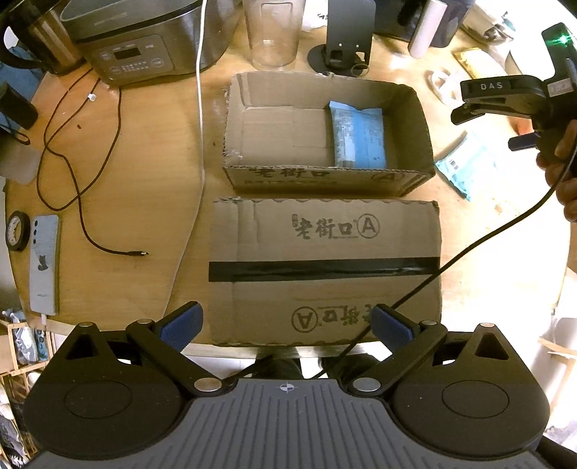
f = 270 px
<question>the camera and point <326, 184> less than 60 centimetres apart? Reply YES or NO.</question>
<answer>YES.</answer>
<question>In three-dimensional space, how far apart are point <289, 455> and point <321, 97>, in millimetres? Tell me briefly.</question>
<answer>Point <321, 97> lies at a distance from point <289, 455> of about 352 millimetres.</answer>
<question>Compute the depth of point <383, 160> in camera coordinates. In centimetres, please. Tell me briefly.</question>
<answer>From the lens, point <383, 160> is about 29.7 centimetres away.</answer>
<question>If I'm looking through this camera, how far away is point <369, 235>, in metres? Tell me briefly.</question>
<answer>Relative to the camera, point <369, 235> sits at a depth of 0.228 metres.</answer>
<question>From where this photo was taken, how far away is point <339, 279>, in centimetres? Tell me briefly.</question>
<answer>From the lens, point <339, 279> is about 22.2 centimetres away.</answer>
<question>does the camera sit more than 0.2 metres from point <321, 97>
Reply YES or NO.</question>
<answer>YES.</answer>
